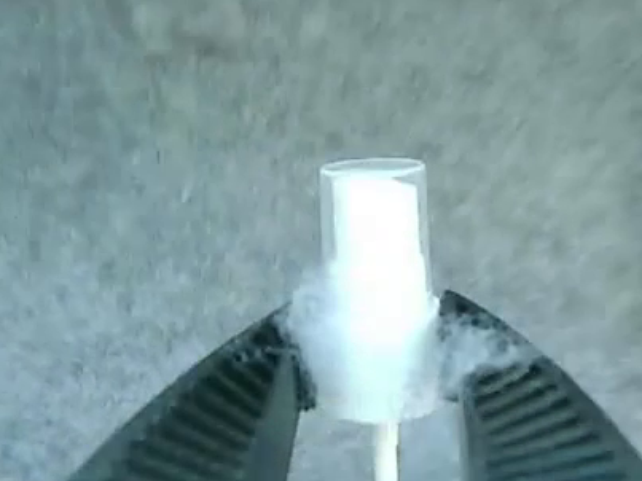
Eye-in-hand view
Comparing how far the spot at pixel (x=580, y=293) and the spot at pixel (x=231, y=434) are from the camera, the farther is the spot at pixel (x=580, y=293).
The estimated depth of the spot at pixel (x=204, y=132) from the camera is 25.9 centimetres.
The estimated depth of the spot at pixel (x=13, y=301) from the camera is 24.9 centimetres.
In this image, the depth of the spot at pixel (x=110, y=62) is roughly 25.9 centimetres.
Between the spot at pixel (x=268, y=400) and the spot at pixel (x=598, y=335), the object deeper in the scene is the spot at pixel (x=598, y=335).
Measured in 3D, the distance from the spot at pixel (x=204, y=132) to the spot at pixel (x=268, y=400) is 16.6 centimetres.
